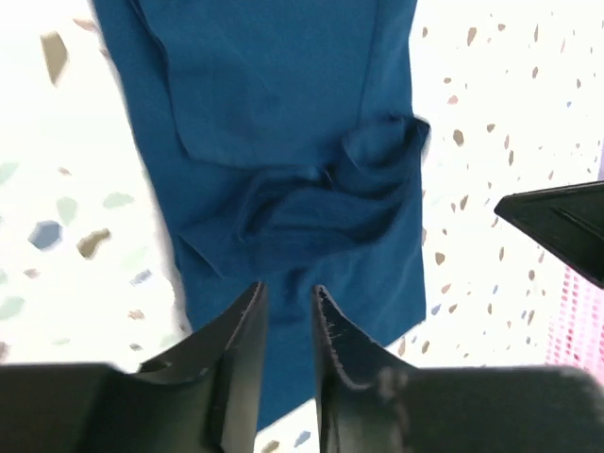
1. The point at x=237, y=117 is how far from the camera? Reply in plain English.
It's 23.0 cm away.
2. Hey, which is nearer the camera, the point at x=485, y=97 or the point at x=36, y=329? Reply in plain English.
The point at x=36, y=329 is closer.
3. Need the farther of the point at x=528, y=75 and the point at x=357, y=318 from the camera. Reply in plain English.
The point at x=528, y=75 sits farther back.
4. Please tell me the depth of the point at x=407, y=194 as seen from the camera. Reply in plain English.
Around 31.6 cm.
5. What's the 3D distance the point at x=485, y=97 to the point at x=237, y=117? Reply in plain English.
Somewhere around 30.0 cm.
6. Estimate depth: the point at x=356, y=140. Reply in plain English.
Depth: 28.7 cm.
